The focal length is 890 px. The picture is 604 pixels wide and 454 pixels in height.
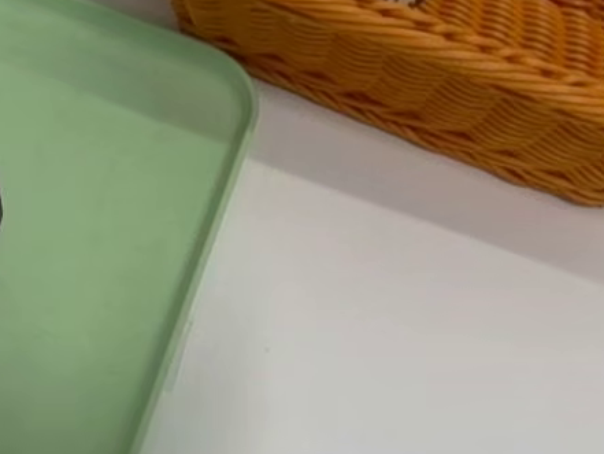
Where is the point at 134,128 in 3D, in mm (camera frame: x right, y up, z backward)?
(-71, 42, -374)

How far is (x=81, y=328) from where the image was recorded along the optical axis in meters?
0.318

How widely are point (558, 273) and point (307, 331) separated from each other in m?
0.123

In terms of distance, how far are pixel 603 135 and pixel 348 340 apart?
127 millimetres

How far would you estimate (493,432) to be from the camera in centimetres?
34.3

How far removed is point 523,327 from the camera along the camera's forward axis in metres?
0.375

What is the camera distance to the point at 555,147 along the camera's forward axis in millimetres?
379

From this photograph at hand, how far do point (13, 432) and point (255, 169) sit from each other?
0.495ft

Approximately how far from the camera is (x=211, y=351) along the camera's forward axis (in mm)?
328

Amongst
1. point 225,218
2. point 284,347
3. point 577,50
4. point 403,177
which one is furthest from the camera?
point 577,50

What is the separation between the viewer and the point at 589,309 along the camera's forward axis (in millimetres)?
390

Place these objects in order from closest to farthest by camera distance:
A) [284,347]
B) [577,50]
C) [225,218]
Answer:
[284,347] → [225,218] → [577,50]

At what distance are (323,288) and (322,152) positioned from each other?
0.070 meters

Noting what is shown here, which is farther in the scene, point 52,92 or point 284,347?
point 52,92

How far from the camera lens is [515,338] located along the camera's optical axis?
0.371 metres

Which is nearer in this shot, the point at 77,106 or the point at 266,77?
the point at 77,106

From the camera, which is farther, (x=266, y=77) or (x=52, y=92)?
(x=266, y=77)

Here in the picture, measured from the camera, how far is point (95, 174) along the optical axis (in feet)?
1.165

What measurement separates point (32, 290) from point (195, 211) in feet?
0.240

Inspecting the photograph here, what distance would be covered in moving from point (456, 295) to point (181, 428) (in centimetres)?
13.1

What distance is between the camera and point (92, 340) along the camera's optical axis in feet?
1.040

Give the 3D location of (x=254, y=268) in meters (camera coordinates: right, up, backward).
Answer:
(-0.019, -0.016, -0.354)

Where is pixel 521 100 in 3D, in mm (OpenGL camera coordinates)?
(85, 49, -350)
